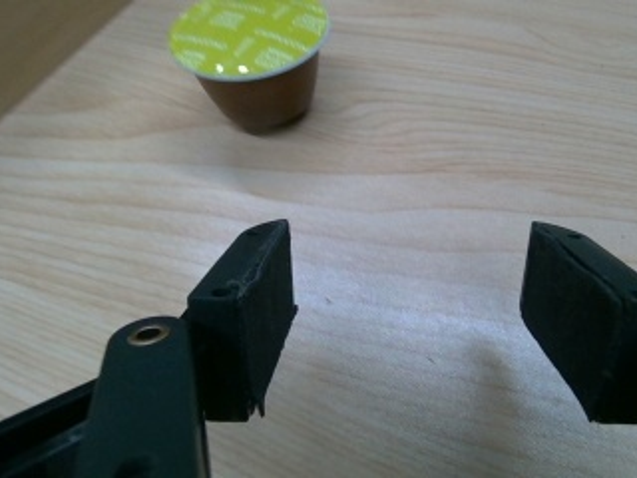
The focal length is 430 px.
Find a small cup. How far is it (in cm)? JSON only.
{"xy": [245, 44], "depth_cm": 13.6}
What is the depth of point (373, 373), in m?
0.12
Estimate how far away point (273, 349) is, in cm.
7.9
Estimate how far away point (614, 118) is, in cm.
16.7
